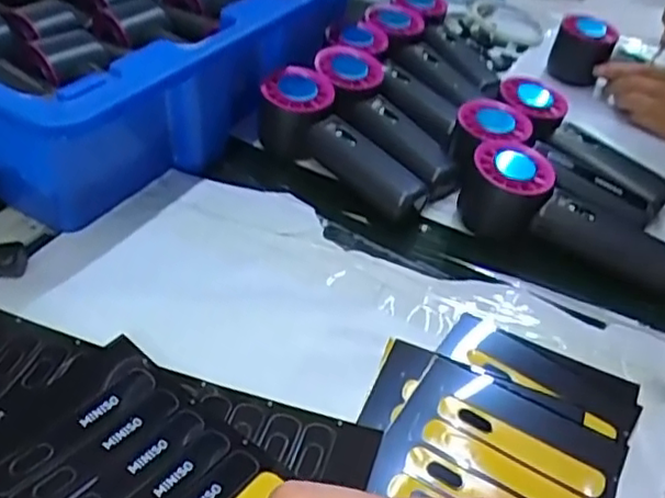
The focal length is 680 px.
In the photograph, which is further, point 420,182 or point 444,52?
point 444,52

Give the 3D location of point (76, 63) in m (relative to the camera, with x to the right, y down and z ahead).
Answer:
(-0.202, -0.147, 0.533)

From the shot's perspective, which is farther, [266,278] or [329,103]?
[329,103]

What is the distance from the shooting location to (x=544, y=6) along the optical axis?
0.979 meters

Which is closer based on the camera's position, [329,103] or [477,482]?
[477,482]

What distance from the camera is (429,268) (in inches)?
18.29

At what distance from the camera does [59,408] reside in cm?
35.0

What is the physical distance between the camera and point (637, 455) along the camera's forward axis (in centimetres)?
38.6

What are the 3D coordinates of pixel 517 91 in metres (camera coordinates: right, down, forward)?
(0.151, -0.129, 0.554)

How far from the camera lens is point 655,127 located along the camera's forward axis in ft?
2.120

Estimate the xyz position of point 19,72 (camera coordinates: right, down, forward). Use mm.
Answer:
(-252, -142, 544)

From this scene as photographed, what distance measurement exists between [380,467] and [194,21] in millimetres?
460

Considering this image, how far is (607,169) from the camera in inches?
20.47

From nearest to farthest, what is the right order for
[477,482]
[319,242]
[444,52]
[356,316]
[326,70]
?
1. [477,482]
2. [356,316]
3. [319,242]
4. [326,70]
5. [444,52]

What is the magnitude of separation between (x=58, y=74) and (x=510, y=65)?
46.1 cm

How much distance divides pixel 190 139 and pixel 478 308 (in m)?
0.242

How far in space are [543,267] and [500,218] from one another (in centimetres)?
4.5

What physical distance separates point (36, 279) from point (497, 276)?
30.1 centimetres

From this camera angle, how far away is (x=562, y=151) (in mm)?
520

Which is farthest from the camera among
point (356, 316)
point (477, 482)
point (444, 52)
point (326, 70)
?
point (444, 52)

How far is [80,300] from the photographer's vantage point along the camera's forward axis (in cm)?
42.3

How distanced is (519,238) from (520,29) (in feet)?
1.344

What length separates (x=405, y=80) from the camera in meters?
0.577
